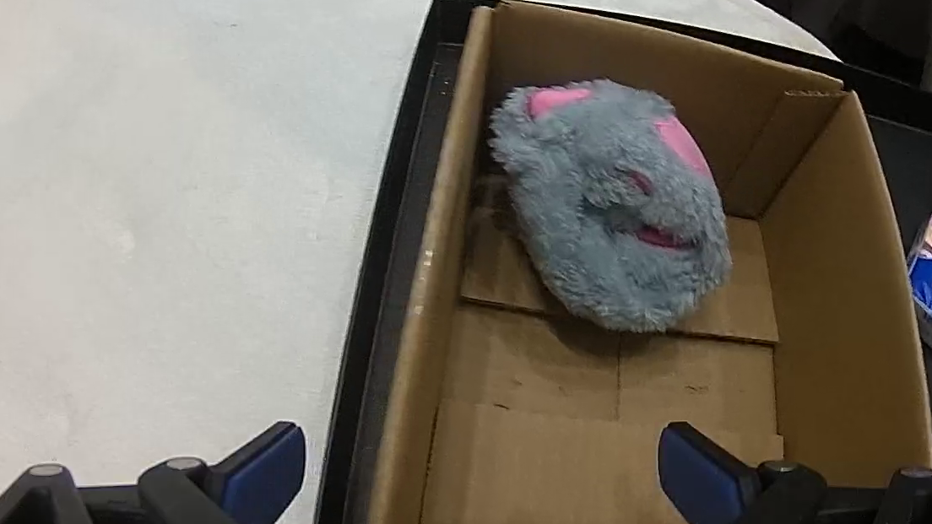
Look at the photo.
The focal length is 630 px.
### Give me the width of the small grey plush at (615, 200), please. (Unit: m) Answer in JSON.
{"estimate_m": 0.070}

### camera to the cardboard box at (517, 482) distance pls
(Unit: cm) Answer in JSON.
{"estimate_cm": 21.6}

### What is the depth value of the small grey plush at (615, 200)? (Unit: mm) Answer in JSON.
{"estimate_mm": 204}

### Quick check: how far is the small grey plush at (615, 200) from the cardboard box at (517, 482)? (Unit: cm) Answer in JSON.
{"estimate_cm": 10.4}

